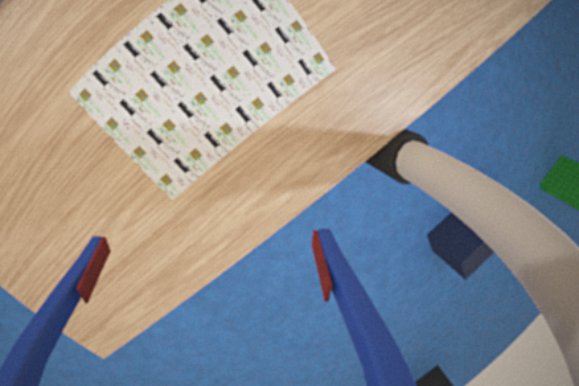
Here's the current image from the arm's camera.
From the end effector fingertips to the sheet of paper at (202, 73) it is 0.291 m.
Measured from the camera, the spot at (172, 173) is 0.426 m away.
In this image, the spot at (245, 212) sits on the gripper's right.
